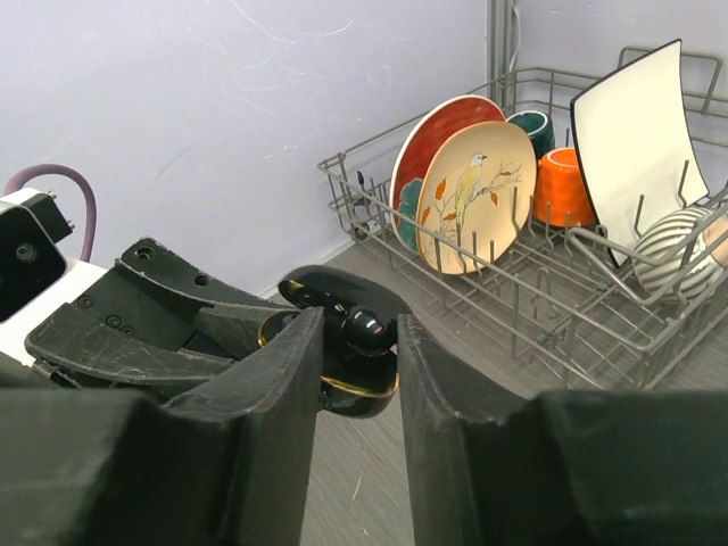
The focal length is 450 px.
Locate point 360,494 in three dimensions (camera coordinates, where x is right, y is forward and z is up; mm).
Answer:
(-6, 446, -223)

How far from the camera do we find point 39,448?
3.1 centimetres

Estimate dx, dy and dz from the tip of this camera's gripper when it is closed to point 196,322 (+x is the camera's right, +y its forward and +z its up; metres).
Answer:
(-0.078, 0.064, -0.006)

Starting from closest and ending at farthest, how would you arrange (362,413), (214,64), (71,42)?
(362,413) < (71,42) < (214,64)

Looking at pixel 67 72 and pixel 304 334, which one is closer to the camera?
pixel 304 334

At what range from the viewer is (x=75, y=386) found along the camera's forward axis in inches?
7.29

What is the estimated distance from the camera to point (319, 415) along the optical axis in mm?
520

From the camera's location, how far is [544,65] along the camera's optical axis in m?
0.780

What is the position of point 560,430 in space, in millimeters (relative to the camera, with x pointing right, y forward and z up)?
(17, 38, -14)

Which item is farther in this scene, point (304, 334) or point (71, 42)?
point (71, 42)

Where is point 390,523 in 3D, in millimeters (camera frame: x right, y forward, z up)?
(24, 420, -239)

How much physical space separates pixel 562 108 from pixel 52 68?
2.489 ft

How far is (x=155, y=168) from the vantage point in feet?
1.846

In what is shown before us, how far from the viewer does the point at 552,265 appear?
0.612 metres

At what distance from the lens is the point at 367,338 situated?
5.78 inches

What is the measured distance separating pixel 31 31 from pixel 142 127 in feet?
0.429

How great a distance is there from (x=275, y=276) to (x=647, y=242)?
53.1 cm

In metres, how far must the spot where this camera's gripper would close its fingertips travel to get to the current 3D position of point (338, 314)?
0.012

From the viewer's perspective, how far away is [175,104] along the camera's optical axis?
0.541m

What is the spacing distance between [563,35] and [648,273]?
1.533ft

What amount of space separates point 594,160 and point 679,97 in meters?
0.176

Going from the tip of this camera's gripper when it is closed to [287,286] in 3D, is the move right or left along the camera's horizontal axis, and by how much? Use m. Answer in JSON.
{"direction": "left", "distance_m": 0.026}

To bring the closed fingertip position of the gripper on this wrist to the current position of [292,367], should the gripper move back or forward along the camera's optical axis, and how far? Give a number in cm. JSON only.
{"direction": "back", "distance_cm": 5.0}

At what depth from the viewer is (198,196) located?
610mm

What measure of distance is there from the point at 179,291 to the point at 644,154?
1.881ft

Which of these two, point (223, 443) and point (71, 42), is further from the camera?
point (71, 42)

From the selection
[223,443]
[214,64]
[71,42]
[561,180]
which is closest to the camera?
[223,443]
